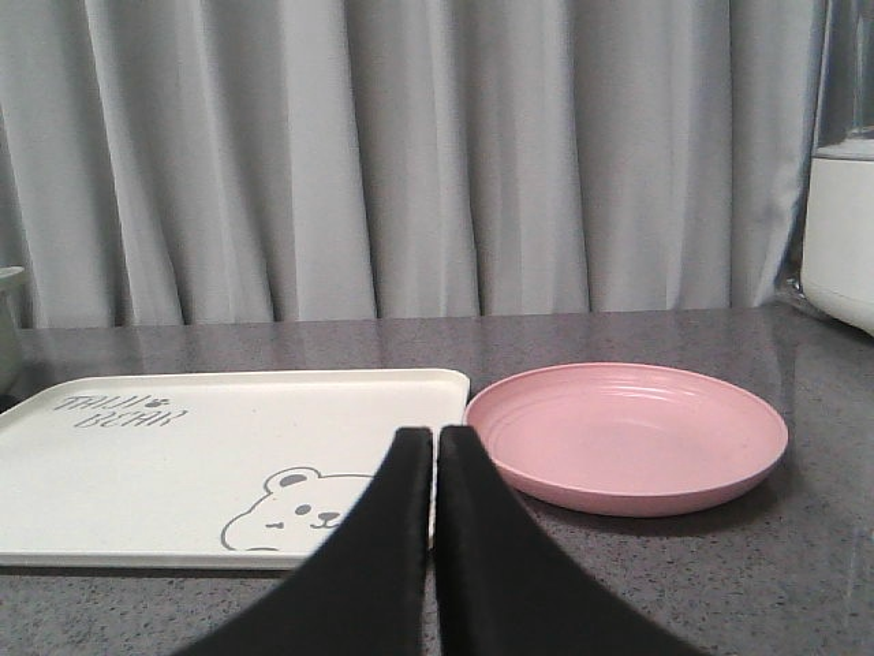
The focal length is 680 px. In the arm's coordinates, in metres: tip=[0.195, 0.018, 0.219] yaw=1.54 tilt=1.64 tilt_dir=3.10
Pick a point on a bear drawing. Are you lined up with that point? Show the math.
Bear drawing: at (305, 504)
Where the gripper would land if lowered vertically: below the image
Error right in the image ≈ -0.088 m
Error up in the image ≈ 0.250 m
Image right, in the arm's axes = (cos(yaw), sin(yaw)) = (cos(1.54), sin(1.54)) = (0.031, 1.000)
Image up, in the arm's axes = (-sin(yaw), cos(yaw)) = (-1.000, 0.031)
Move = error right × image right + error up × image up = -0.088 × (0.031, 1.000) + 0.250 × (-1.000, 0.031) = (-0.253, -0.080) m
New position = tip + move = (0.195, 0.018) + (-0.253, -0.080) = (-0.058, -0.062) m
Distance to move = √((-0.253)² + (-0.080)²) = 0.265 m
Lined up (within 0.02 m)? 0.265 ≥ 0.02, so no
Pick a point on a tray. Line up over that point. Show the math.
Tray: at (186, 470)
Where the gripper would land if lowered vertically: below the image
Error right in the image ≈ -0.180 m
Error up in the image ≈ 0.308 m
Image right, in the arm's axes = (cos(yaw), sin(yaw)) = (cos(1.54), sin(1.54)) = (0.031, 1.000)
Image up, in the arm's axes = (-sin(yaw), cos(yaw)) = (-1.000, 0.031)
Move = error right × image right + error up × image up = -0.180 × (0.031, 1.000) + 0.308 × (-1.000, 0.031) = (-0.314, -0.170) m
New position = tip + move = (0.195, 0.018) + (-0.314, -0.170) = (-0.119, -0.152) m
Distance to move = √((-0.314)² + (-0.170)²) = 0.357 m
Lined up to begin with (within 0.02 m)? 0.357 ≥ 0.02, so no
